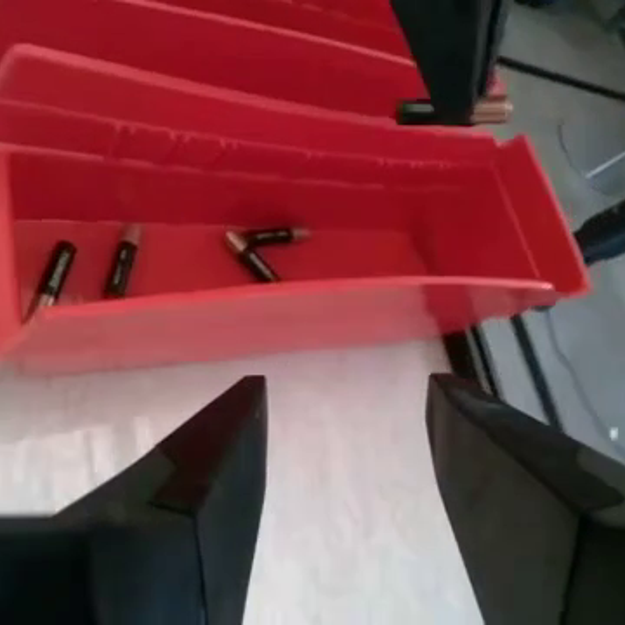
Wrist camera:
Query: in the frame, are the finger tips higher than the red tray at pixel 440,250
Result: No.
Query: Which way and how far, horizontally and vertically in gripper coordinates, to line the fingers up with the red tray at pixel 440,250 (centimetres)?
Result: Right 9.1 centimetres, down 4.1 centimetres.
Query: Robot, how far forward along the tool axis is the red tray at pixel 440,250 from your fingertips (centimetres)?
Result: About 27.2 centimetres.
